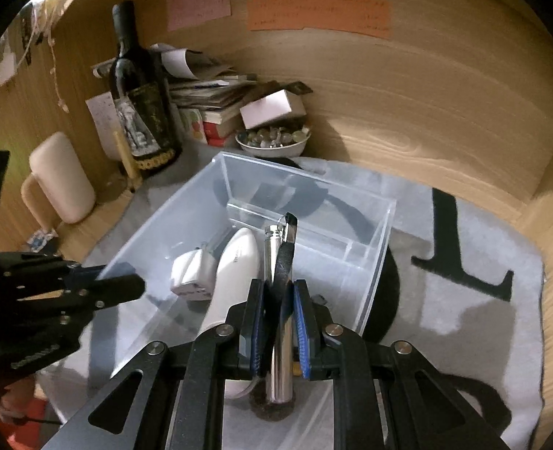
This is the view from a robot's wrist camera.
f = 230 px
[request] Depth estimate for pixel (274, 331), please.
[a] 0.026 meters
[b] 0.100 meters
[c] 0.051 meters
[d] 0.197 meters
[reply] b
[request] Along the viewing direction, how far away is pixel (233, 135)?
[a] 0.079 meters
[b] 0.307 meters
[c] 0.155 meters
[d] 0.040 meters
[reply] b
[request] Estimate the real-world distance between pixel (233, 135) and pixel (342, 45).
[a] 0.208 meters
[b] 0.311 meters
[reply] a
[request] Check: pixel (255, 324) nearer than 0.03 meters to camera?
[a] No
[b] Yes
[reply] a
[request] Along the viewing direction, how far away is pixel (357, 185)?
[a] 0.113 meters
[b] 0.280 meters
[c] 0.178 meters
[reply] b
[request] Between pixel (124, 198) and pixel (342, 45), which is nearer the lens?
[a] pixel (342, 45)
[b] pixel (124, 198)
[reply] a
